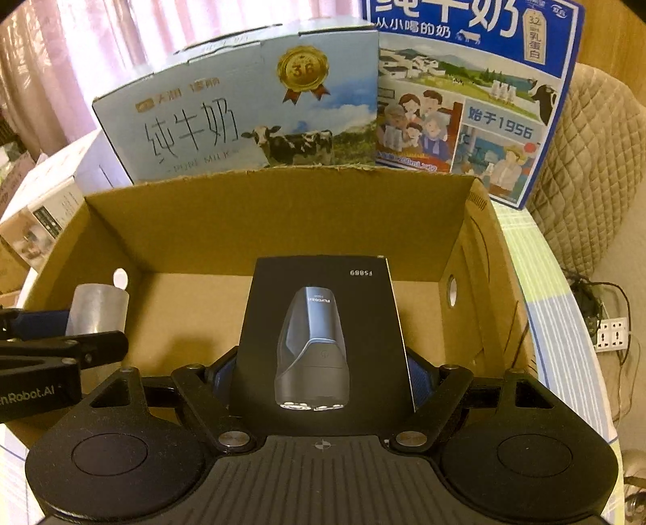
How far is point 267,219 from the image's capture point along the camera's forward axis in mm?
222

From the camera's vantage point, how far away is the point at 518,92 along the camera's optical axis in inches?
8.23

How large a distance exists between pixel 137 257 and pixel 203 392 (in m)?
0.263

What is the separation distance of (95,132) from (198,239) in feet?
0.879

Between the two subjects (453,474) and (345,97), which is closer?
(453,474)

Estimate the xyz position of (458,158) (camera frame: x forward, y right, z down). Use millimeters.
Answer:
(313, 162, -144)

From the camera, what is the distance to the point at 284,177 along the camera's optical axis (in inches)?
7.41

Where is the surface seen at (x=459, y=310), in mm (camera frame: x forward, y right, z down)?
(203, 99, 23)

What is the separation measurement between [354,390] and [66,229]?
0.859 ft

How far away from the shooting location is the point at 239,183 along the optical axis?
0.637 feet

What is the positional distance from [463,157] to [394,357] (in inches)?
11.61

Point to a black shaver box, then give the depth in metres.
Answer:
[323,334], 0.117 metres

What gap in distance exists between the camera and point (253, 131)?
0.258m

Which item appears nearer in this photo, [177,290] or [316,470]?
[316,470]

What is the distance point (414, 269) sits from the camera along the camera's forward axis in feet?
0.856

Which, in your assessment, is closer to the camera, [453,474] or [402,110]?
[453,474]

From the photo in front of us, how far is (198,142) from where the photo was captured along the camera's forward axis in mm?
252

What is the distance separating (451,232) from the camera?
21.3cm
